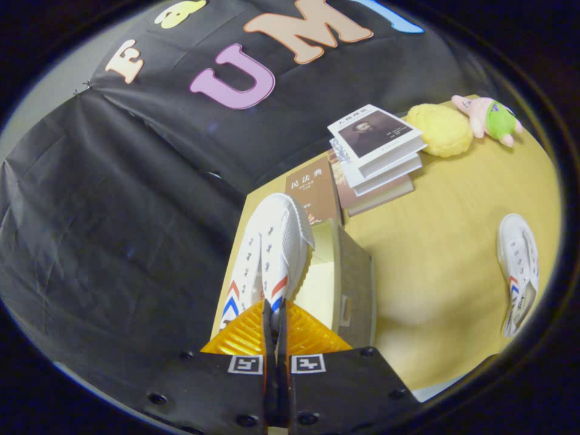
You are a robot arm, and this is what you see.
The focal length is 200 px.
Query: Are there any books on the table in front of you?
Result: Yes, there are books on the table.
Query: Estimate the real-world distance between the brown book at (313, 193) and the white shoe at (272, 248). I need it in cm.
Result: 39.6 centimetres
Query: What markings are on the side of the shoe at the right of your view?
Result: Red and blue stripes.
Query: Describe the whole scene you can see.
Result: Your gripper is over a light wooden table, with a white shoe at its tips and an open box just beyond it. Another white shoe lies on the right, and books, a fluffy yellow item and a pink and green plush toy sit toward the back. Black fabric with colourful letters hangs behind the table.
